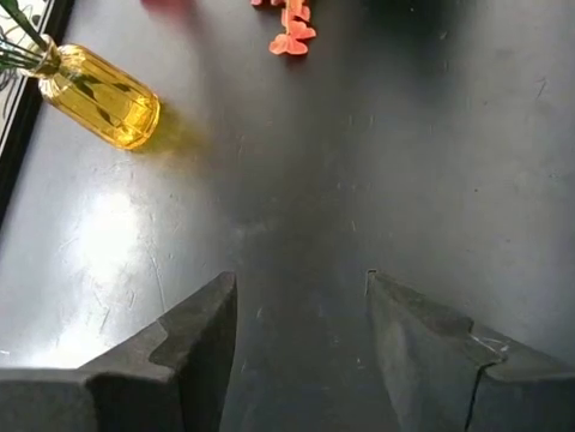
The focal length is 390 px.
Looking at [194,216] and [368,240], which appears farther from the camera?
[194,216]

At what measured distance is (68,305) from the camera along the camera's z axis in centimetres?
35.4

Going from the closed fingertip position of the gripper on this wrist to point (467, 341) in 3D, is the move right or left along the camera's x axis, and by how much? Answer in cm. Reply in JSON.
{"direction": "right", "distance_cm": 2.7}

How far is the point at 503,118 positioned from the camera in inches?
9.61

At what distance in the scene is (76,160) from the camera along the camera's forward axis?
1.336 ft

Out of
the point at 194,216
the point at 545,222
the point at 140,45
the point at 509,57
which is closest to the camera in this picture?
the point at 545,222

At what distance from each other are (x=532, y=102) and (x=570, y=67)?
28 mm

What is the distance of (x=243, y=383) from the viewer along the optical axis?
0.265 m

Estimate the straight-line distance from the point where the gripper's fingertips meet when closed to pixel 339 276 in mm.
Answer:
153

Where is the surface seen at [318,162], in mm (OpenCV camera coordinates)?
(22, -39, 287)

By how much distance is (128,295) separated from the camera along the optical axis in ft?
1.073

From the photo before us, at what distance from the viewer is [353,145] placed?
0.916 ft

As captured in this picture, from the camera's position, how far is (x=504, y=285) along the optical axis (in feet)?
0.723

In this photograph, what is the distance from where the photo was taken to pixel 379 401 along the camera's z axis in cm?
23.0

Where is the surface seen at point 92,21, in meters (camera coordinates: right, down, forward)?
(-0.240, -0.240, 0.464)

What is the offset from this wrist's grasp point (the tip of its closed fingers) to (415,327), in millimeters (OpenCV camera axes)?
(21, 2, -32)

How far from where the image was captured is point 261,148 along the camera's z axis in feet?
1.020

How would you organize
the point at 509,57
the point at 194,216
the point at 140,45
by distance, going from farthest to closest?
the point at 140,45
the point at 194,216
the point at 509,57

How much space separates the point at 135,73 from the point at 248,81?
147mm

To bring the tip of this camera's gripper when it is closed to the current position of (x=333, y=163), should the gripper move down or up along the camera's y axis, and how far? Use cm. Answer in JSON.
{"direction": "up", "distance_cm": 5.8}

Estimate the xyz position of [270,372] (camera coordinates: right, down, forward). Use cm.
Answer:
(-1.2, 10.5, 26.0)

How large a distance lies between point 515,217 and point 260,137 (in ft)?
0.612

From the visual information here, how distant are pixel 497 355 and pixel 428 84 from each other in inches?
9.54

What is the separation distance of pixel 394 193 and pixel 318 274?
0.241 ft

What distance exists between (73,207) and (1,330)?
15.0 centimetres

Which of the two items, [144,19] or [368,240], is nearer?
[368,240]
